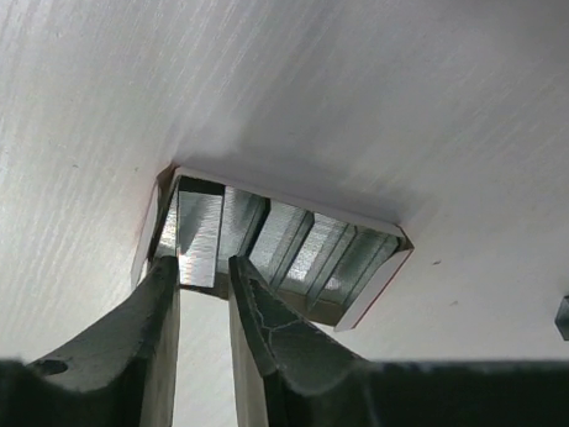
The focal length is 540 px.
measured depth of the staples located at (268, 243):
158 mm
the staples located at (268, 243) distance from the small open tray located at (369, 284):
36 mm
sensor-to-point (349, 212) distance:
158 mm
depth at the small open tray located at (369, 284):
172 mm
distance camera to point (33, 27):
117 mm
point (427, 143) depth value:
143 mm
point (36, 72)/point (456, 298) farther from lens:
point (456, 298)
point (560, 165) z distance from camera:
149 mm
